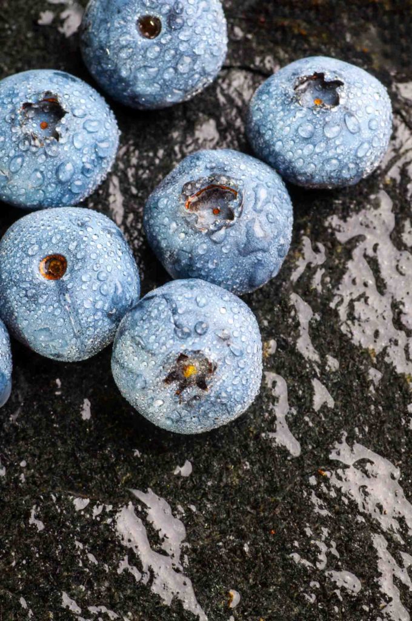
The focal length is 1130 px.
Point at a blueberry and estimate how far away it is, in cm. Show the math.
Location: (188, 357)
Endpoints: (181, 433), (197, 280)
Size in the image = sqrt((197 - 181)**2 + (433 - 280)**2) = 154 px
Actual size ~ 1.5 cm
Distance from the camera = focal length * actual size / size in the image = 1130 * 1.5 / 154 = 11.0 cm
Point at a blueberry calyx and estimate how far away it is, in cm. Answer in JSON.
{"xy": [212, 204], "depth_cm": 11.7}
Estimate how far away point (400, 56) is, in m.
0.13
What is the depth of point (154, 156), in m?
0.13
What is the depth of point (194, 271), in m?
0.12
